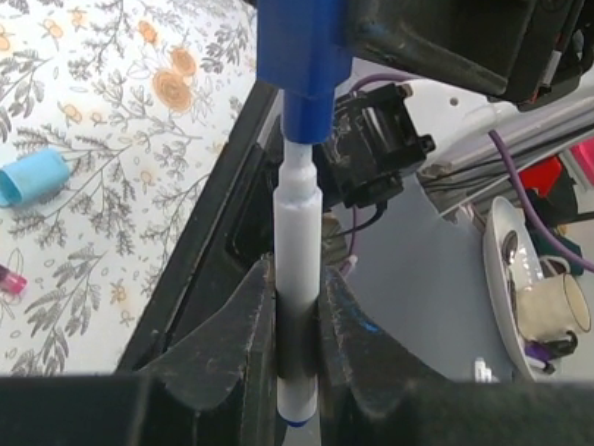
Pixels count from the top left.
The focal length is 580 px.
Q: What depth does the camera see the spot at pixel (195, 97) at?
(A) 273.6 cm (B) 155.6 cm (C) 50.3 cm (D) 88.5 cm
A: (C) 50.3 cm
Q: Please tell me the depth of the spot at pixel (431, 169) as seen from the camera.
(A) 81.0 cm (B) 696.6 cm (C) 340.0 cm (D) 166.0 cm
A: (A) 81.0 cm
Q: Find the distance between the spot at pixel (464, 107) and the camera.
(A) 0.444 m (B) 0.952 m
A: (A) 0.444 m
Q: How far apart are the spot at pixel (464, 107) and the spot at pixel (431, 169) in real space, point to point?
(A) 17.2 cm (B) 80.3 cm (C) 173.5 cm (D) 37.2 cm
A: (D) 37.2 cm
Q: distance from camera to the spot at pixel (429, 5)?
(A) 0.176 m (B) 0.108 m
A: (B) 0.108 m
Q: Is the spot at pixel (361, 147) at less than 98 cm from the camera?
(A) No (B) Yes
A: (B) Yes
